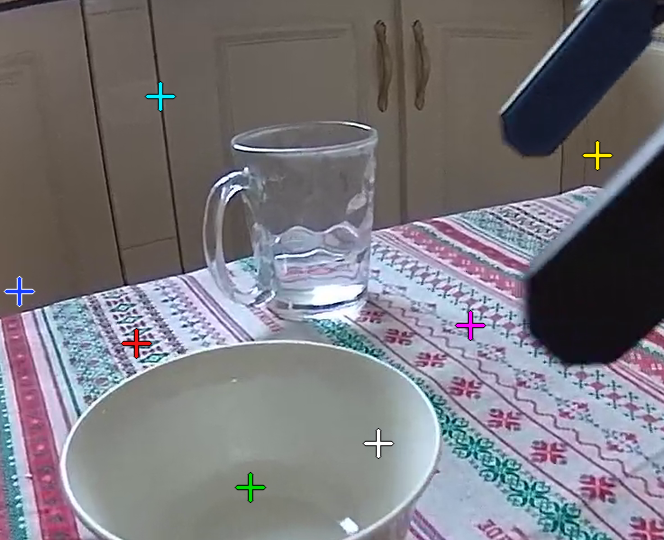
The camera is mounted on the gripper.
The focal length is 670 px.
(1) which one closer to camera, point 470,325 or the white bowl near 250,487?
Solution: the white bowl near 250,487
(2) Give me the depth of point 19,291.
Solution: 853 millimetres
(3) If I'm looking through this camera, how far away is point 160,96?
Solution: 879 millimetres
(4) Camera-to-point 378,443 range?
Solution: 215 millimetres
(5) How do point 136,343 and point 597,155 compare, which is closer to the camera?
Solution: point 136,343
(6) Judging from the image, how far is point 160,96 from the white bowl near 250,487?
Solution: 751 millimetres
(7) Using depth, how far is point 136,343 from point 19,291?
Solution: 587 millimetres
